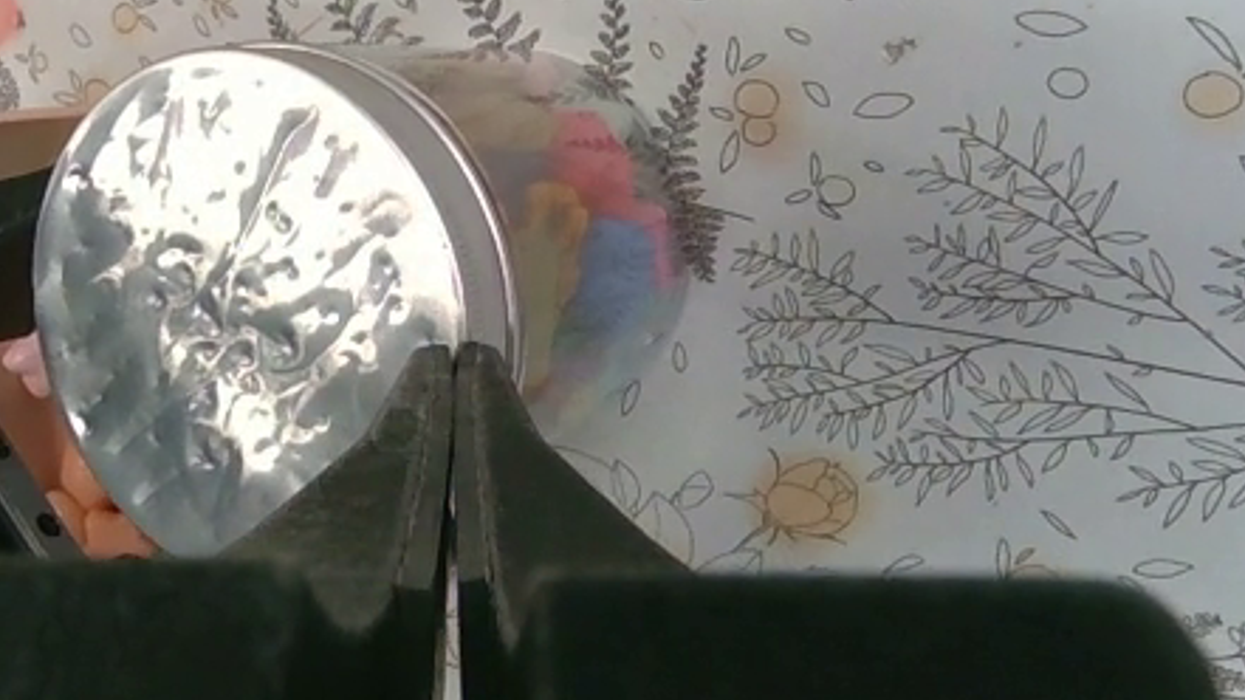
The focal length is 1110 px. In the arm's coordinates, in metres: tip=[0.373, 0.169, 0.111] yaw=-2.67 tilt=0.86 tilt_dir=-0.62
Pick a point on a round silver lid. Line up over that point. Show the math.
Round silver lid: at (247, 261)
Where the gripper would land: (572, 320)
Offset right in the image ≈ -0.035 m
Offset up in the image ≈ 0.012 m
Image right, in the arm's axes = (cos(yaw), sin(yaw)) = (cos(-2.67), sin(-2.67)) = (-0.891, -0.454)
Image up, in the arm's axes = (-sin(yaw), cos(yaw)) = (0.454, -0.891)
Move = offset right · image right + offset up · image up = -0.035 · (-0.891, -0.454) + 0.012 · (0.454, -0.891) = (0.037, 0.005) m
Target = tip + move = (0.373, 0.169) + (0.037, 0.005) = (0.410, 0.174) m
Length of the move = √(0.037² + 0.005²) = 0.037 m
Lined up already (within 0.02 m)? 0.037 ≥ 0.02, so no
